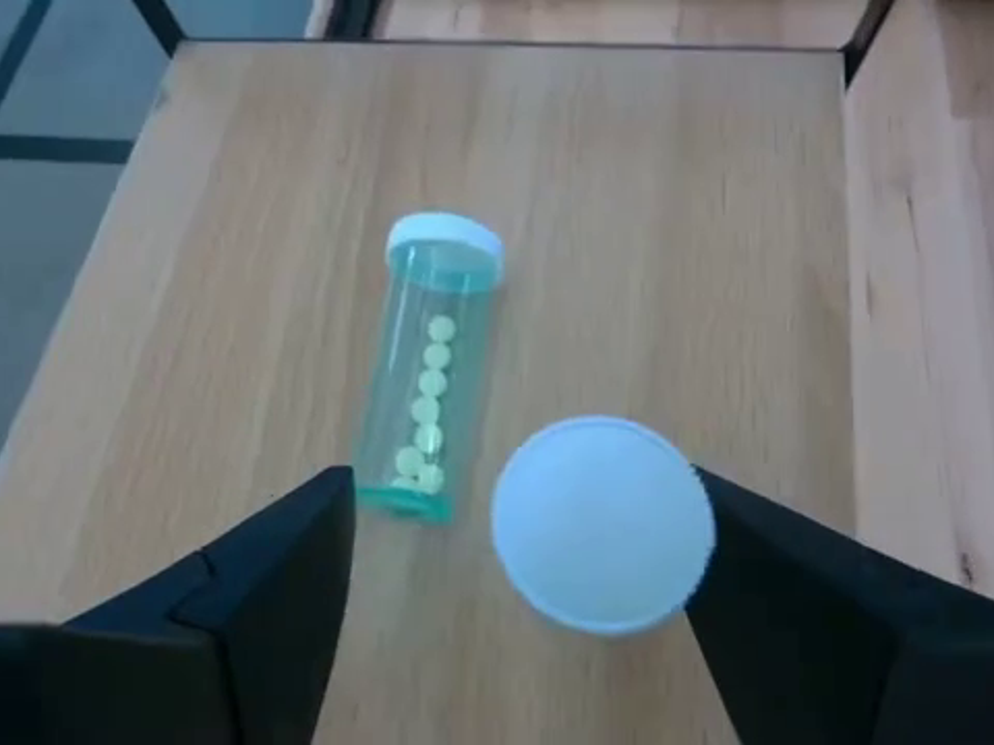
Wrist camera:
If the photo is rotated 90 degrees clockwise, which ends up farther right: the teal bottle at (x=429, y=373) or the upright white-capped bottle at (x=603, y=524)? the teal bottle
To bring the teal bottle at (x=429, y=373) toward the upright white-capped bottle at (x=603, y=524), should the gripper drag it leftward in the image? no
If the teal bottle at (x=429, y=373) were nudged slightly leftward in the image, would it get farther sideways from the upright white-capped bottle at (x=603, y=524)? yes
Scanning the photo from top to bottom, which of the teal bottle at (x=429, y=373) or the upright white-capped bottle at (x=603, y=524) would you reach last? the upright white-capped bottle
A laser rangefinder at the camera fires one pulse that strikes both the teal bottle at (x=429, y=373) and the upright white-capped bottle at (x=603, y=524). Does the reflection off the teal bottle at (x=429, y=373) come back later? yes
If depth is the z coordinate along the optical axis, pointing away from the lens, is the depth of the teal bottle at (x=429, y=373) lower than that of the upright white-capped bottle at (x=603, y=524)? no
